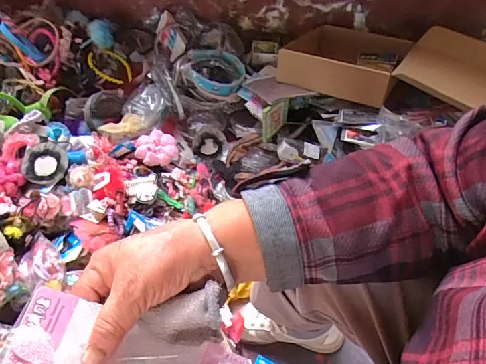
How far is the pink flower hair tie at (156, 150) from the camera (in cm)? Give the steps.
Opposite edges: (134, 153), (179, 152)
Real span ≈ 10.7 cm
Span in pixels = sqrt((179 - 134)^2 + (153 - 152)^2) = 45 px
Focal length ≈ 390 px
Depth = focal length * real span / span in pixels = 390 * 10.7 / 45 = 92.7 cm
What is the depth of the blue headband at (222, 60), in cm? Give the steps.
Opposite edges: (189, 73), (245, 73)
Real span ≈ 14.7 cm
Span in pixels = 245 - 189 = 56 px
Depth = focal length * real span / span in pixels = 390 * 14.7 / 56 = 102.4 cm
